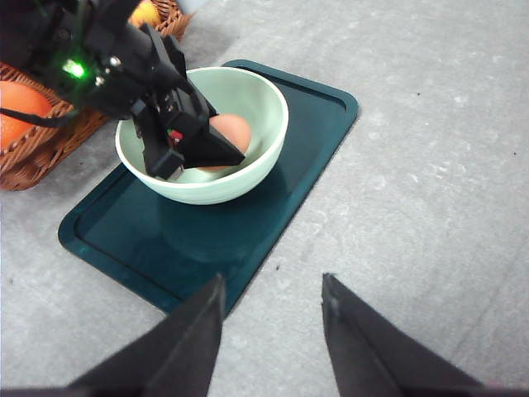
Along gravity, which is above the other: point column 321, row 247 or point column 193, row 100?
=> point column 193, row 100
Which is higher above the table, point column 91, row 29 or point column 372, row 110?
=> point column 91, row 29
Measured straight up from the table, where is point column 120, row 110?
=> 4.1 inches
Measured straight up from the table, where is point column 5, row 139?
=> 2.3 inches
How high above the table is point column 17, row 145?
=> 2.4 inches
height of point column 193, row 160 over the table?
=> 2.3 inches
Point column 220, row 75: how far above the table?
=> 2.4 inches
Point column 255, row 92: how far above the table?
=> 2.2 inches
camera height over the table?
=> 10.4 inches
